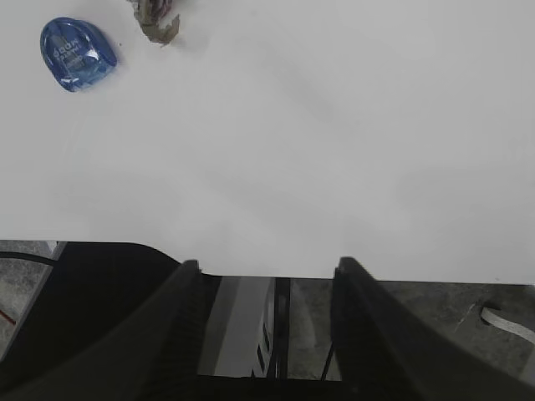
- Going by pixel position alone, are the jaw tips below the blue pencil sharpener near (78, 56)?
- Yes.
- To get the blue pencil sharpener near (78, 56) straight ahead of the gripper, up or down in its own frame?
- Up.
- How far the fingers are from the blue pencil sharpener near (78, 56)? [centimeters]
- 19.8 centimeters.
